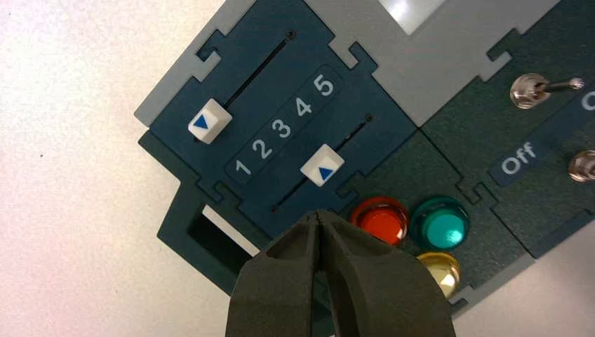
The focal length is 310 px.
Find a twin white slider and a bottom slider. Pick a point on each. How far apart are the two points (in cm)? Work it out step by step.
Twin white slider: at (209, 121), depth ≈ 14.1 cm
Bottom slider: at (322, 165), depth ≈ 14.6 cm
Gap across the image ≈ 5.7 cm
Depth gap = 14.6 − 14.1 = 0.5 cm
Total distance = √(gap across the image² + depth gap²) = √(5.7² + 0.5²) = 5.7 cm
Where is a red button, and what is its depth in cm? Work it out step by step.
Pixel: (379, 219)
Edge pixels: (359, 204), (407, 230)
Span in the image = √((407 − 359)² + (230 − 204)²) = 55 px
True span ≈ 2.9 cm
Depth = focal length × true span ÷ span in the image = 310 × 2.9 ÷ 55 = 16.3 cm
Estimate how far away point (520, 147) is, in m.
0.157
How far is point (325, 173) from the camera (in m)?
0.148
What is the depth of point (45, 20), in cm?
22.3
